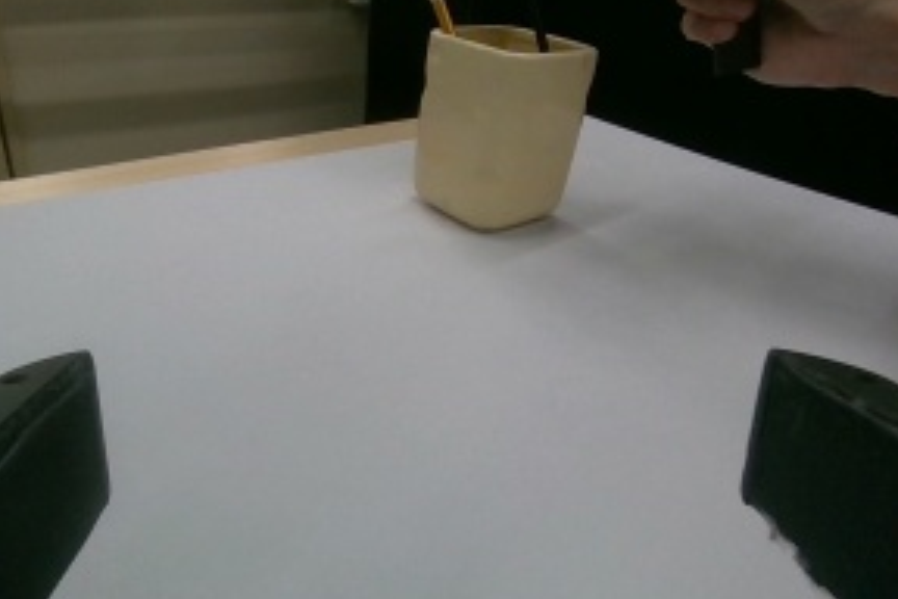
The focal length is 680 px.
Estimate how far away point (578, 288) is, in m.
0.382
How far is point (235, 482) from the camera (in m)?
0.239
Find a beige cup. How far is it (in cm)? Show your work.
Position in the image: (503, 123)
Edges: (423, 111), (575, 146)
Span in pixels = sqrt((575 - 423)**2 + (146 - 111)**2) = 156 px
True span ~ 9.7 cm
Depth = focal length * true span / span in pixels = 680 * 9.7 / 156 = 42.3 cm
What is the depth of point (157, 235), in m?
0.396
